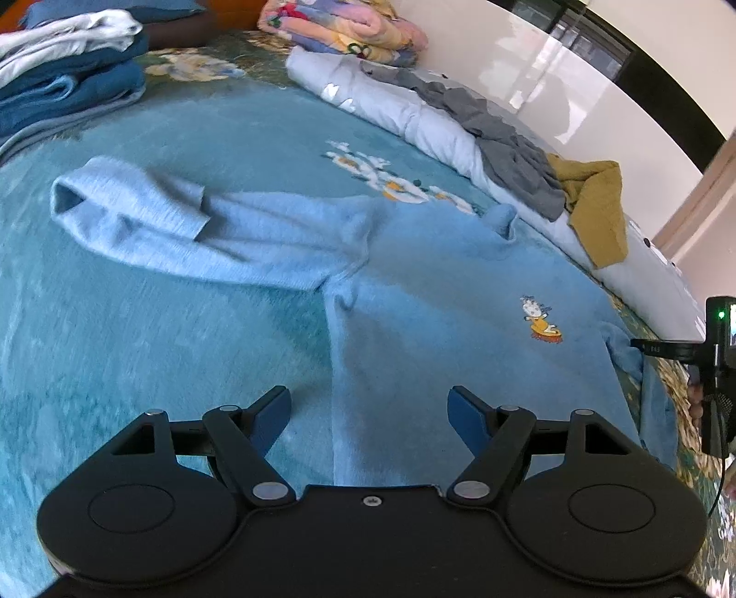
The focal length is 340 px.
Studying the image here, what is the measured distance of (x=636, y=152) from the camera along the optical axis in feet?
4.120

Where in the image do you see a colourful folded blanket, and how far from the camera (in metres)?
[340,32], 0.785 metres

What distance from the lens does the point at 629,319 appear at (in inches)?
18.01

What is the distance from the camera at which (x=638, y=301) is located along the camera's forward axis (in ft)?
1.549

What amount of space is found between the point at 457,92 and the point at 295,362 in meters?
0.670

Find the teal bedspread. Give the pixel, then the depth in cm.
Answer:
[137,331], 14.9 cm

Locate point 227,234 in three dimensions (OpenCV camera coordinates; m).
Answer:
(-0.099, -0.049, 0.212)

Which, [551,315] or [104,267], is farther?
[551,315]

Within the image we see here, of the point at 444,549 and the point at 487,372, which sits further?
the point at 487,372

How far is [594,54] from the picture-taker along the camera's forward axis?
104.37 inches

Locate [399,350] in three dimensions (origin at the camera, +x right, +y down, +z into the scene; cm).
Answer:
(1.5, 2.6, 20.7)

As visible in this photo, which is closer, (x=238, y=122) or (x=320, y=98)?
(x=238, y=122)

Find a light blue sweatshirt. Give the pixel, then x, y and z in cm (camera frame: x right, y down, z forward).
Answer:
[441, 294], at (5.1, -1.0, 25.9)

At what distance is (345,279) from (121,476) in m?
0.180

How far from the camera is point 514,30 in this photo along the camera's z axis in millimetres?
1176

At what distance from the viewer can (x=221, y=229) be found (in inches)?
8.36

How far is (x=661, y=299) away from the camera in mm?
486

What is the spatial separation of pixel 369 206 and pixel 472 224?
0.364ft

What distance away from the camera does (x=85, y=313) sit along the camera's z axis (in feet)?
0.453

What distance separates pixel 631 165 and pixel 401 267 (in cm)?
182.8
